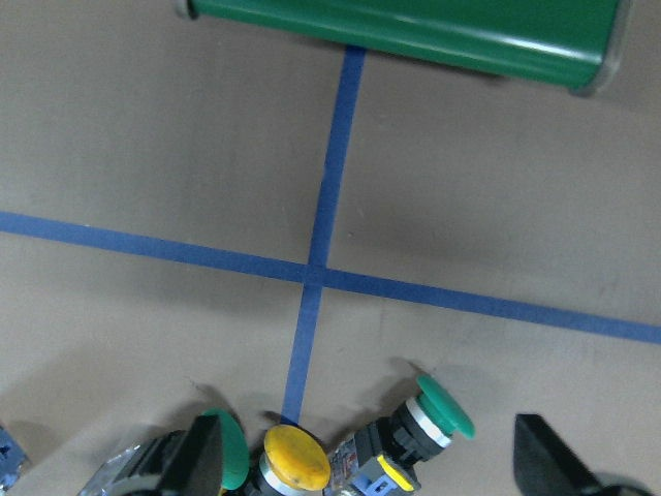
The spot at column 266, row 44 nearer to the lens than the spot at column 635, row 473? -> Yes.
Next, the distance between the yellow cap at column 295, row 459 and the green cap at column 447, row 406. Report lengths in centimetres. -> Approx. 7.8 centimetres.
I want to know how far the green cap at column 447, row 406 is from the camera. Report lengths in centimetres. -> Approx. 23.0 centimetres.
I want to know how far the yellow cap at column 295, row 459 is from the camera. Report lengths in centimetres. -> Approx. 23.3 centimetres.
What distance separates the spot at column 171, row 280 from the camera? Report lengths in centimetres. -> Approx. 24.6 centimetres.
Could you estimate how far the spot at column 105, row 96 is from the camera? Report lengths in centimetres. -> Approx. 23.4 centimetres.
